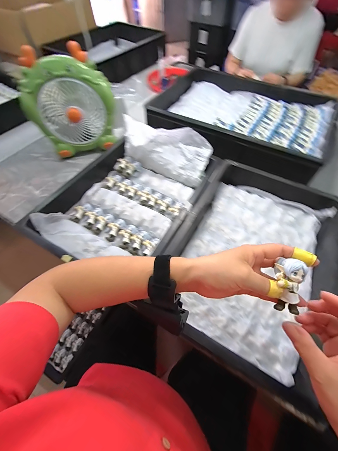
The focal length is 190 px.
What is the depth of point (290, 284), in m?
0.222
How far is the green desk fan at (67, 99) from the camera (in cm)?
66.7
